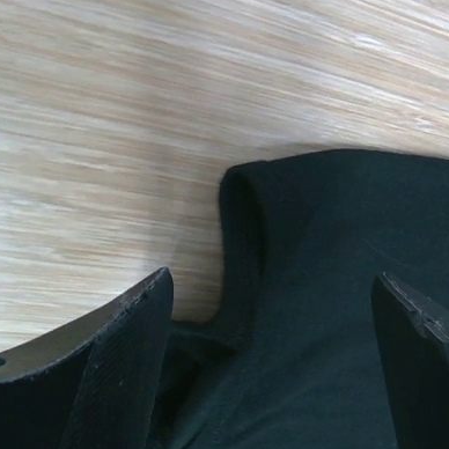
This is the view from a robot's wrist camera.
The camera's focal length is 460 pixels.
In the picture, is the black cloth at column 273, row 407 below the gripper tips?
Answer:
Yes.
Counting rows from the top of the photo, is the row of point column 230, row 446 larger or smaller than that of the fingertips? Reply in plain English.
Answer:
The row number is larger for point column 230, row 446.
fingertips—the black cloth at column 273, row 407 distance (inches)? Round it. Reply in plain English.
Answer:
Distance from the fingertips to the black cloth at column 273, row 407: 3in.
